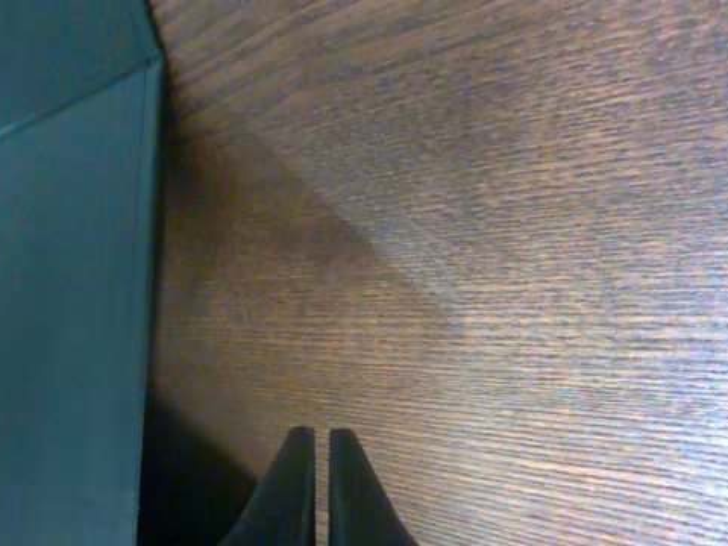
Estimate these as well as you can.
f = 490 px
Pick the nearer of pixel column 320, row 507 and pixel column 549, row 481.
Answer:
pixel column 549, row 481
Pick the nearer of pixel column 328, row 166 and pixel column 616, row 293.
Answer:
pixel column 616, row 293
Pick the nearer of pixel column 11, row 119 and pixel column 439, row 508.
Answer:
pixel column 439, row 508
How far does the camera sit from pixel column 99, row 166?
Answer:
5.6 inches
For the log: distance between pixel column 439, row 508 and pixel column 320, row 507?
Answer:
1.7 inches
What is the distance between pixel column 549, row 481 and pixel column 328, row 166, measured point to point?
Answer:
3.8 inches
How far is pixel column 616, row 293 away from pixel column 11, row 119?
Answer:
8.2 inches
